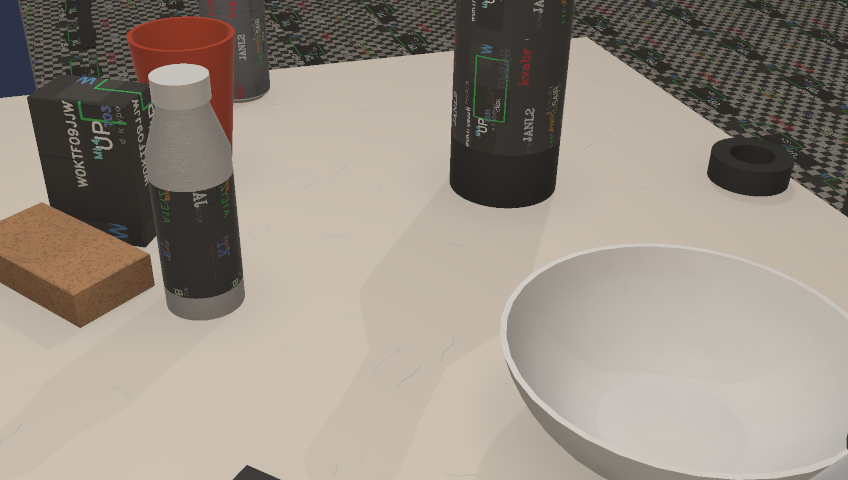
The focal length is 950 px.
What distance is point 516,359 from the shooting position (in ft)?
1.447

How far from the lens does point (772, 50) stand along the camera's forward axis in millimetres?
3407

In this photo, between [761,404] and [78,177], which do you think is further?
[78,177]

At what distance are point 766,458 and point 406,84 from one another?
1.622 feet

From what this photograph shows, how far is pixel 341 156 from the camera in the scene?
2.330 feet

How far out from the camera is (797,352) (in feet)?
1.535

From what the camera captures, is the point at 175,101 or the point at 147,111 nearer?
the point at 175,101

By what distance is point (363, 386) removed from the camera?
0.485 m

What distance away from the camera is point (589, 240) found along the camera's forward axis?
0.613 metres

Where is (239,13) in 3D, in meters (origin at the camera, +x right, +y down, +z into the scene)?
(-0.146, -0.180, 0.751)

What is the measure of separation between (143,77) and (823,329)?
0.438 m

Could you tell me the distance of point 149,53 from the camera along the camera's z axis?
23.85 inches

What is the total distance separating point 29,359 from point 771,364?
0.383m

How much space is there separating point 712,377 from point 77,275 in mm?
346

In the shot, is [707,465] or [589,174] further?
[589,174]

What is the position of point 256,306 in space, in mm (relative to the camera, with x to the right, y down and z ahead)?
(-96, 38, 543)

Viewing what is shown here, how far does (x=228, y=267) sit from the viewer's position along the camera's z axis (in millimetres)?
522
